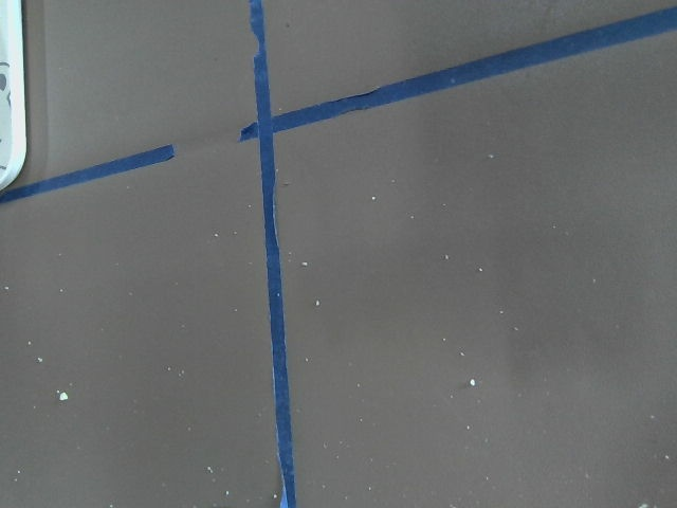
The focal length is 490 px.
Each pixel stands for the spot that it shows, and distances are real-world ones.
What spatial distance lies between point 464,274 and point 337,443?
0.116 metres

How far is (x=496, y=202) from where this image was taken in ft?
0.779

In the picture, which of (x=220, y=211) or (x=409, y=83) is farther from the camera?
(x=220, y=211)

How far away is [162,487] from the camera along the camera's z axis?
31.9 cm

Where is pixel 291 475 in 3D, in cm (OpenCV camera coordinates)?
(-2.8, 12.7, 27.9)

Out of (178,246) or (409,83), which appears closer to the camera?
(409,83)

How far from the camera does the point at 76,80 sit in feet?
1.214

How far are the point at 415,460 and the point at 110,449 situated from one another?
0.721 ft

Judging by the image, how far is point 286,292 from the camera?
28.5 cm

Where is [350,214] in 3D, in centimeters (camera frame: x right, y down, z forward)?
(0.6, -2.1, 27.0)

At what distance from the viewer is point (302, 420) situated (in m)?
0.278

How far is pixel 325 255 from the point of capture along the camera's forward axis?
0.904 feet

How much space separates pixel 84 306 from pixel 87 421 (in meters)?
0.083

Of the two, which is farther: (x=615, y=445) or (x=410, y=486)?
(x=410, y=486)

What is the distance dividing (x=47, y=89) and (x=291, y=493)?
351 millimetres

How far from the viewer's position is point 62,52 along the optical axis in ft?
1.242

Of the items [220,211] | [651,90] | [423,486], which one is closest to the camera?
[651,90]

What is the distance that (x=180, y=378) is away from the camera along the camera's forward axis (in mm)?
316

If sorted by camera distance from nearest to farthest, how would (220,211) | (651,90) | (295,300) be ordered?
(651,90) < (295,300) < (220,211)

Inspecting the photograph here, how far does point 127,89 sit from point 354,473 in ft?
0.969

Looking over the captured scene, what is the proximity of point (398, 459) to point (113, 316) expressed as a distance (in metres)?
0.218

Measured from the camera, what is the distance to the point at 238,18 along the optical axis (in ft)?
1.010

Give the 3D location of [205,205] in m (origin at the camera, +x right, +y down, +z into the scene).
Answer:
(-0.086, -0.030, 0.313)
